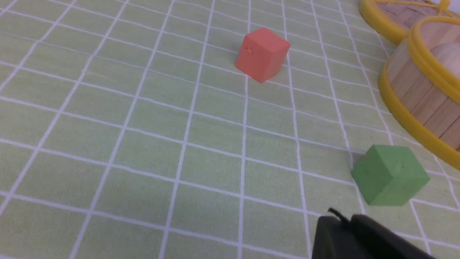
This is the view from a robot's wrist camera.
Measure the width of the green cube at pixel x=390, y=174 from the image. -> About 5 centimetres
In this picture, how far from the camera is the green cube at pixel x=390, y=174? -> About 27 centimetres
